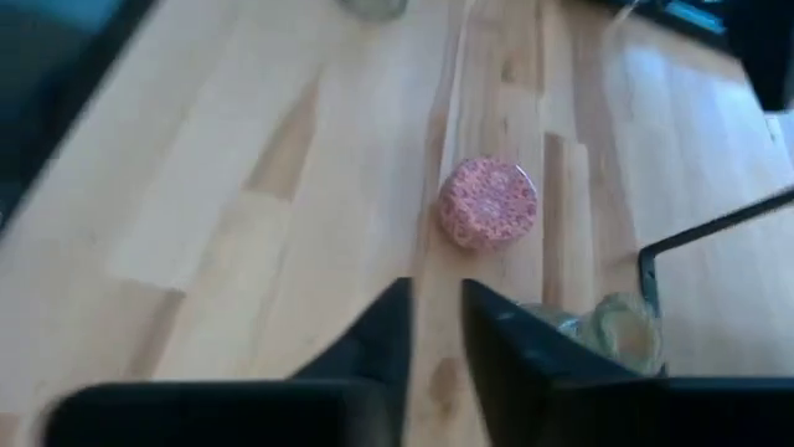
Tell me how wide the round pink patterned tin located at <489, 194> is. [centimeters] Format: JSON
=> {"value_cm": 6.5}
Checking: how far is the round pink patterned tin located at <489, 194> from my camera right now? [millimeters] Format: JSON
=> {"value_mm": 258}
